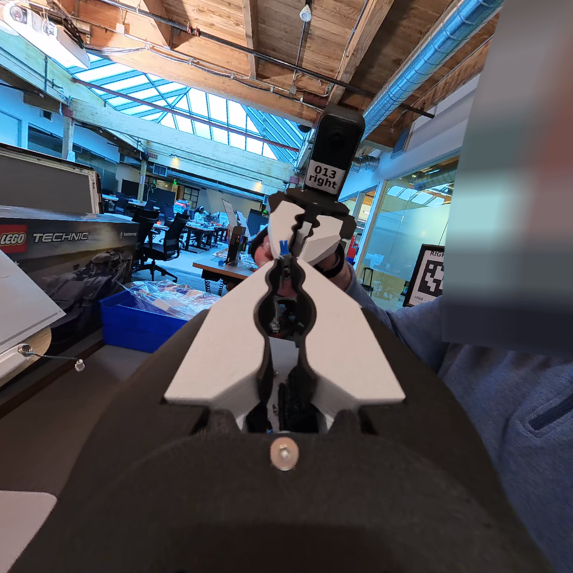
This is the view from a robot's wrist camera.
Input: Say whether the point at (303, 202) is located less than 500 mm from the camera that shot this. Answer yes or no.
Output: Yes
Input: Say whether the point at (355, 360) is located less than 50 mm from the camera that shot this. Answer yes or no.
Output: No
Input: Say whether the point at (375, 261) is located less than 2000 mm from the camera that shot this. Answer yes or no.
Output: No
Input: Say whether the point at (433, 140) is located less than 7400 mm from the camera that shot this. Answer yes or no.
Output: Yes
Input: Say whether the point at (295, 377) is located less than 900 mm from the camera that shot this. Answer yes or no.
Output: Yes
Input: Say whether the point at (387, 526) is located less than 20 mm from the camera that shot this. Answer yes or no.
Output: No
